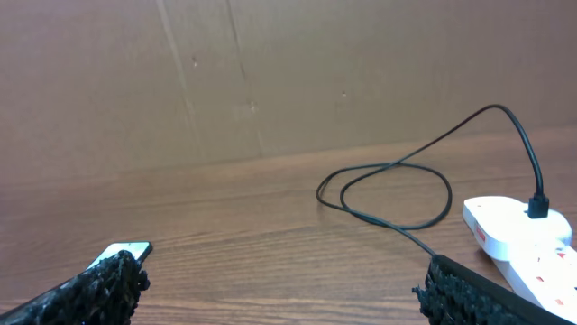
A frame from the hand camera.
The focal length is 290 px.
How far must I push the gripper forward so the fingertips line up with the phone at pixel (139, 247)?
(A) 25.6 centimetres
(B) 53.7 centimetres
(C) 12.2 centimetres
(D) 112.9 centimetres
(A) 25.6 centimetres
how far is the white adapter away from the gripper tips
(A) 19.0 centimetres
(B) 26.7 centimetres
(C) 13.6 centimetres
(B) 26.7 centimetres
Which way, and how far, should the hand shift sideways to be centered on the phone at pixel (139, 247)?
(A) right by 21.3 centimetres
(B) left by 21.3 centimetres
(B) left by 21.3 centimetres
